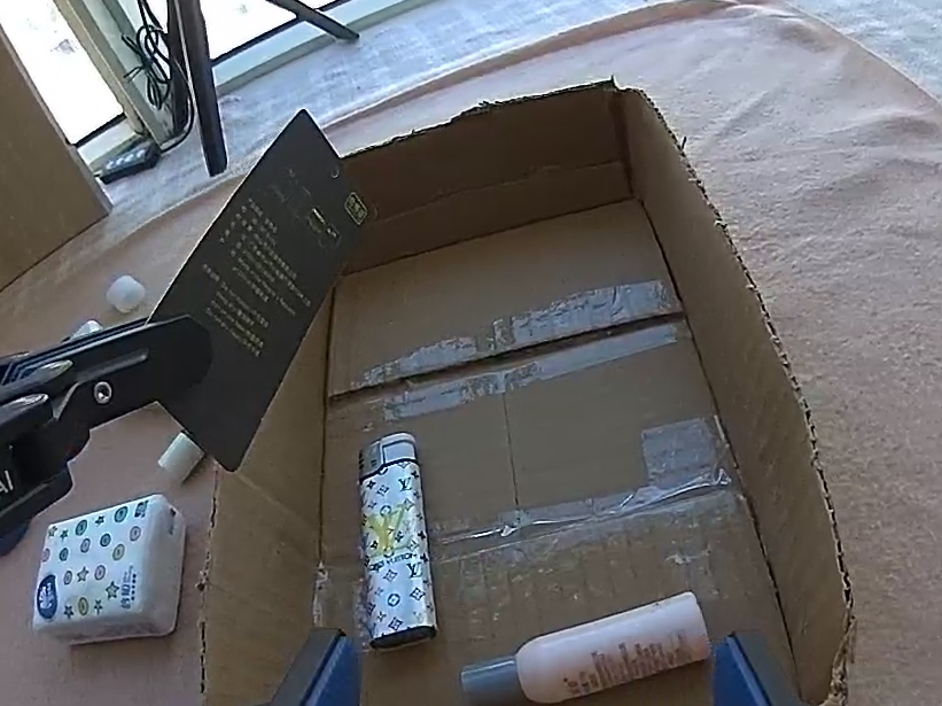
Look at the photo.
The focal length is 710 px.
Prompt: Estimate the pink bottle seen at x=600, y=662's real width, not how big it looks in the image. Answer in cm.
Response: Approximately 2.1 cm.

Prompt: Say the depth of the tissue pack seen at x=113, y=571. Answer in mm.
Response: Maybe 249 mm.

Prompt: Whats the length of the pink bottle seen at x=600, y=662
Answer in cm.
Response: Probably 7.2 cm.

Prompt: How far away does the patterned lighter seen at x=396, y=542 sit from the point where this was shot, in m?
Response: That's 0.235 m.

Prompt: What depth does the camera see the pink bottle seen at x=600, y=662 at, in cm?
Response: It's about 19.2 cm away.

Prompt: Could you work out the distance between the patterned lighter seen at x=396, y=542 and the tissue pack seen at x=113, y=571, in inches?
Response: About 5.0 in apart.

